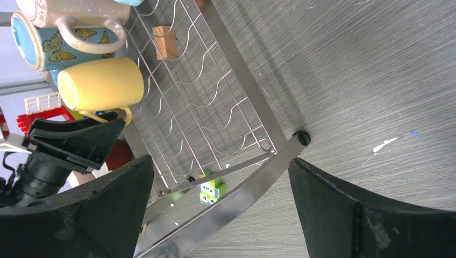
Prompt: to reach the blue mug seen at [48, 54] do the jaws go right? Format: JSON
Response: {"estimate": false}

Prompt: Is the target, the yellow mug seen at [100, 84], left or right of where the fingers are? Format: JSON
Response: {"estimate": "left"}

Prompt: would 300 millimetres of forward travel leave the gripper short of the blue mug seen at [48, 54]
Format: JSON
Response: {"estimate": false}

